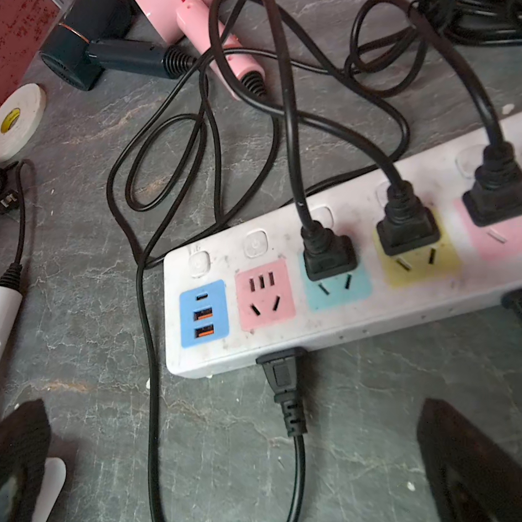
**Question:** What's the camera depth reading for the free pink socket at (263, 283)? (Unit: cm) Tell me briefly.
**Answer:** Approximately 22.1 cm.

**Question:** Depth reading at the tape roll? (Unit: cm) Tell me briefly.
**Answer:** Roughly 55.0 cm.

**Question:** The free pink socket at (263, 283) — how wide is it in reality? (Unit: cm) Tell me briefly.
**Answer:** Somewhere near 3.3 cm.

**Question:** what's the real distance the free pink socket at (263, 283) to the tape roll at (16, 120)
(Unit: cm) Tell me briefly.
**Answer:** The distance is about 50.2 cm.

